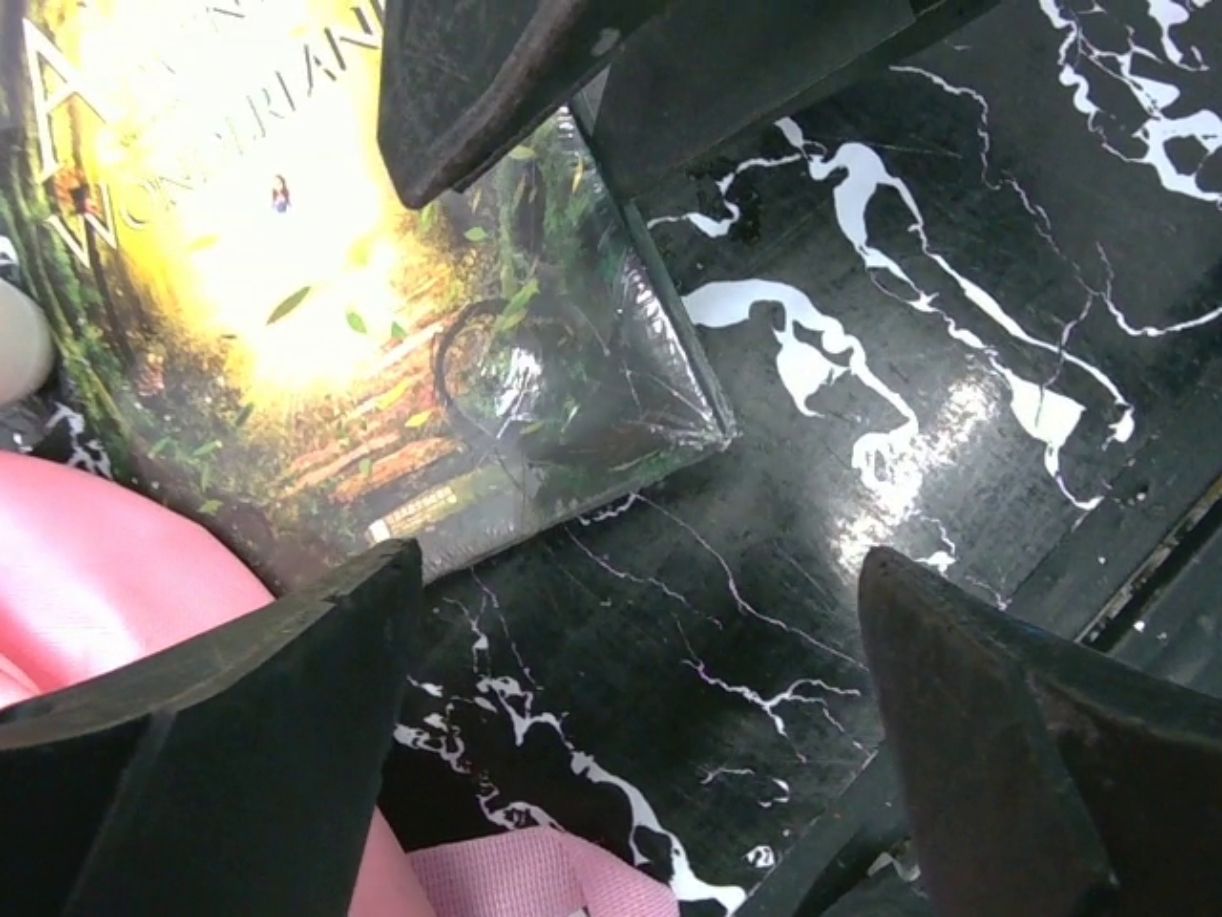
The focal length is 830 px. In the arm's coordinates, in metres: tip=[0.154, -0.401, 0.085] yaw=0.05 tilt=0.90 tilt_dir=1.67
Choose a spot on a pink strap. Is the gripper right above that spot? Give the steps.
Pink strap: pixel (524, 879)
Spot straight below the gripper: (655, 541)
Gap right in the image: about -0.031 m
Gap up in the image: about -0.083 m
Image right, in the arm's axes = (cos(yaw), sin(yaw)) = (cos(0.05), sin(0.05)) = (0.999, 0.050)
Image up, in the arm's axes = (-sin(yaw), cos(yaw)) = (-0.050, 0.999)
Move = gap right * image right + gap up * image up = -0.031 * (0.999, 0.050) + (-0.083) * (-0.050, 0.999) = (-0.027, -0.084) m
New position = tip + move = (0.154, -0.401) + (-0.027, -0.084) = (0.127, -0.485) m
Length of the move = sqrt((-0.027)^2 + (-0.084)^2) = 0.088 m
Lined up (within 0.02 m)? 0.088 >= 0.02, so no
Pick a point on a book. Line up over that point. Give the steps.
Book: pixel (333, 285)
Spot straight below the gripper: (655, 541)
Gap right in the image: about -0.070 m
Gap up in the image: about 0.059 m
Image right, in the arm's axes = (cos(yaw), sin(yaw)) = (cos(0.05), sin(0.05)) = (0.999, 0.050)
Image up, in the arm's axes = (-sin(yaw), cos(yaw)) = (-0.050, 0.999)
Move = gap right * image right + gap up * image up = -0.070 * (0.999, 0.050) + 0.059 * (-0.050, 0.999) = (-0.073, 0.055) m
New position = tip + move = (0.154, -0.401) + (-0.073, 0.055) = (0.081, -0.346) m
Length of the move = sqrt((-0.073)^2 + 0.055^2) = 0.091 m
Already lined up (within 0.02 m)? 0.091 >= 0.02, so no
